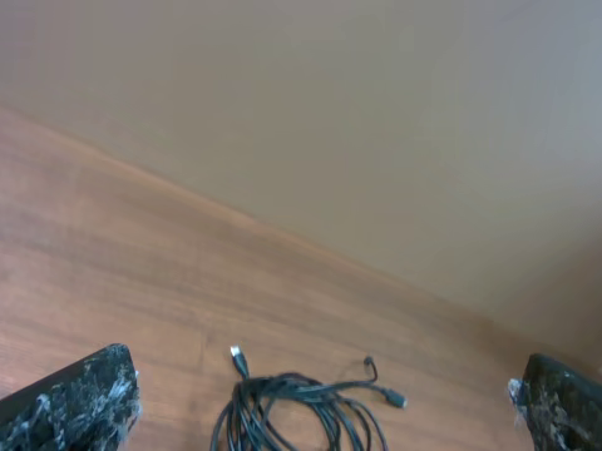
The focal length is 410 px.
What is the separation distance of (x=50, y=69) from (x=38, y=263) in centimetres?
29.9

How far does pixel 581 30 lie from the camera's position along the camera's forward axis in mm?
545

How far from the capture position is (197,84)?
0.550 meters

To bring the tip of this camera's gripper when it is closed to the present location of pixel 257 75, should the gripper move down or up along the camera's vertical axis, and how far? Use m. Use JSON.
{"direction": "up", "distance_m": 0.234}

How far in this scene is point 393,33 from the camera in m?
0.533

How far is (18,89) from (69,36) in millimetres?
99

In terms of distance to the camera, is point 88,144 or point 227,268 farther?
point 88,144

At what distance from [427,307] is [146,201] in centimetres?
48.4

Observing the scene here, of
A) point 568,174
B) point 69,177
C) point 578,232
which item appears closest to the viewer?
point 69,177

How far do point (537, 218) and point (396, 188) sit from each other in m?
0.276

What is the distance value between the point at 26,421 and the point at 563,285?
915 millimetres

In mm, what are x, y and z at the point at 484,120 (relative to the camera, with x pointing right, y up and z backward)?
(280, 160, -599)

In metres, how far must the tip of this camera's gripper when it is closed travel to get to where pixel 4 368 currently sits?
0.269

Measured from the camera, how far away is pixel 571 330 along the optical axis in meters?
0.839

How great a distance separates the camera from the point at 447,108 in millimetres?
587

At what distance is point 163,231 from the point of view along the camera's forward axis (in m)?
0.492

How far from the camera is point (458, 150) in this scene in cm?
62.0

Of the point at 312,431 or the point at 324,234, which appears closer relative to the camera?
the point at 312,431

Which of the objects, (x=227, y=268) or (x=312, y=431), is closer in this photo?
(x=312, y=431)

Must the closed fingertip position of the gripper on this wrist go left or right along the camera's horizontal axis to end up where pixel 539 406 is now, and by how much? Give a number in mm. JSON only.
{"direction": "right", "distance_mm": 45}

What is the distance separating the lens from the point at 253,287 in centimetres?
49.0

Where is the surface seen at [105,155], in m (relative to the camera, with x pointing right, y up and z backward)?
(-0.266, 0.095, -0.578)

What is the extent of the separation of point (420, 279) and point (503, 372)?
8.05 inches

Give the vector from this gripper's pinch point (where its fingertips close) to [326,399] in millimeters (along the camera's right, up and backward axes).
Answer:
(18, -129, -284)

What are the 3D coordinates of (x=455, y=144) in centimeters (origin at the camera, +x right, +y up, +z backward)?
(24.1, 12.6, -61.5)

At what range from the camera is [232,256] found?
0.523 metres

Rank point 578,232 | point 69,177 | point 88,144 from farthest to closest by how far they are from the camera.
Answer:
point 578,232, point 88,144, point 69,177
